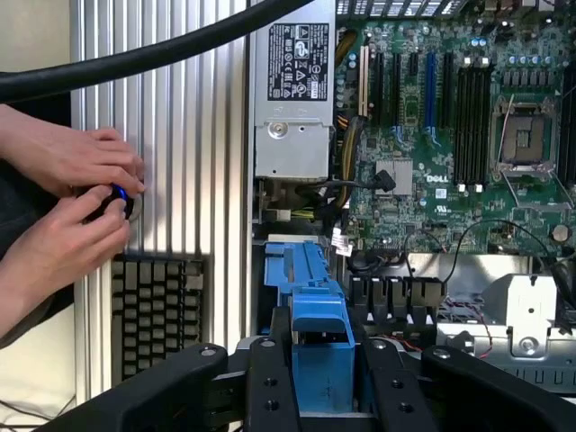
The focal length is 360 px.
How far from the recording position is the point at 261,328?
14.27 inches

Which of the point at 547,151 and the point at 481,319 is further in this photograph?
the point at 547,151

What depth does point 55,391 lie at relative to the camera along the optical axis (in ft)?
2.089

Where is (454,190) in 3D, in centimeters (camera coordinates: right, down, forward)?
(20.9, -3.7, 44.1)

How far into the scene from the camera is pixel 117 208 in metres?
0.419

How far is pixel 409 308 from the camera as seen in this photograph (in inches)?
14.96

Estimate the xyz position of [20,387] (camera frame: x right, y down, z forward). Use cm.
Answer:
(-48.9, 30.7, 64.1)

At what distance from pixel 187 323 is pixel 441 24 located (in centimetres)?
49.3

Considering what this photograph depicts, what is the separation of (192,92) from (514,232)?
452 mm

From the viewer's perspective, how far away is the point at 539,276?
35.9 cm

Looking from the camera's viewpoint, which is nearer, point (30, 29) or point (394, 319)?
point (394, 319)

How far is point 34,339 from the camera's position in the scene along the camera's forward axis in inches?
24.89

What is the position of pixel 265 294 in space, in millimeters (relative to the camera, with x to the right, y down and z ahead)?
(-23, 76, 361)

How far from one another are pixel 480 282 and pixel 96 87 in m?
0.575

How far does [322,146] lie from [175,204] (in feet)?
0.871

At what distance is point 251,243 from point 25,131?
11.93 inches

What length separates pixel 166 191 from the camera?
48.8cm

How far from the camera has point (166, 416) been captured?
87 millimetres

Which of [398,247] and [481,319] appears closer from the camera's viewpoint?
[481,319]

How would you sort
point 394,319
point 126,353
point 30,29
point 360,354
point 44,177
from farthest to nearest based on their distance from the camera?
point 30,29
point 126,353
point 44,177
point 394,319
point 360,354

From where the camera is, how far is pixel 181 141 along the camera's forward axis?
1.574 ft

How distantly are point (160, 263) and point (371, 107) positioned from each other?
33.1cm

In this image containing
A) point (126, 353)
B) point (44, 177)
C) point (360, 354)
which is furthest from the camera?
point (126, 353)
